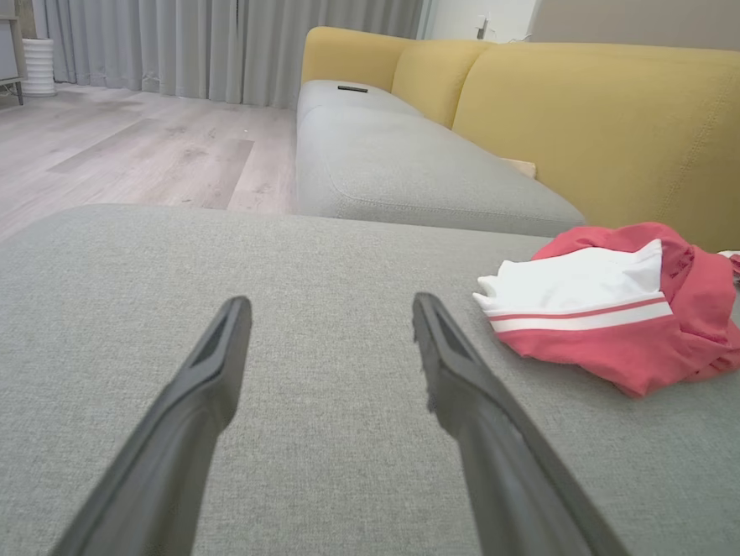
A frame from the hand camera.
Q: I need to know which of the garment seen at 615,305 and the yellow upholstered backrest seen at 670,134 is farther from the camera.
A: The yellow upholstered backrest
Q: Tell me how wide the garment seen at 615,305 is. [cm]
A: Approx. 17.6 cm
